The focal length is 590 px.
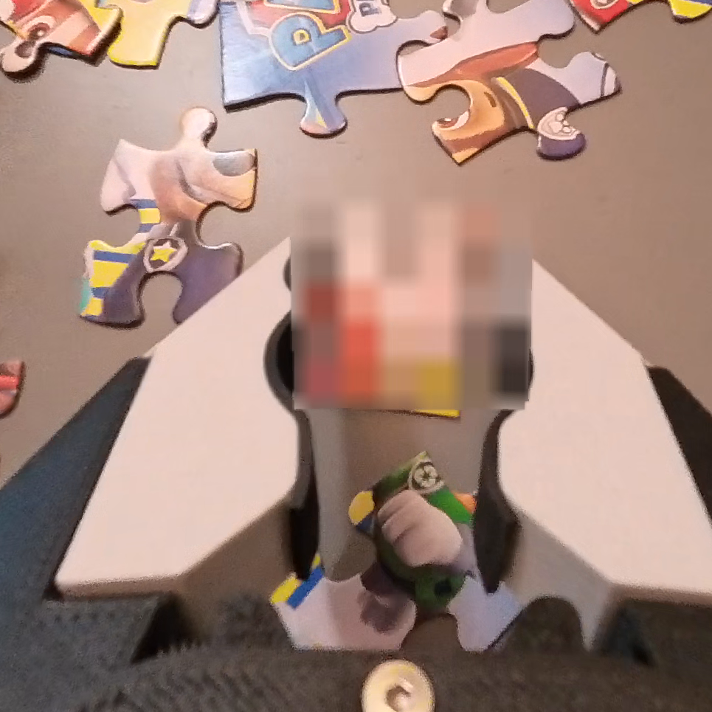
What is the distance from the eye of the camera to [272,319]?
102mm

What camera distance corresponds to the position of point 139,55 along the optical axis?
0.640 feet

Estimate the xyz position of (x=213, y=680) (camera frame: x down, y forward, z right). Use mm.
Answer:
(27, 56, -12)

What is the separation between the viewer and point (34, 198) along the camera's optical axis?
0.625ft

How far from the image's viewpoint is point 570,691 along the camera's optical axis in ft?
0.17

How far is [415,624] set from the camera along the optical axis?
15.5 centimetres

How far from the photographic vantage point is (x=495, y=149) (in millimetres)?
175

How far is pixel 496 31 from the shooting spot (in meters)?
0.18

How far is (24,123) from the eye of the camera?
196 millimetres

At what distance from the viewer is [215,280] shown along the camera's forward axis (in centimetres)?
17.7
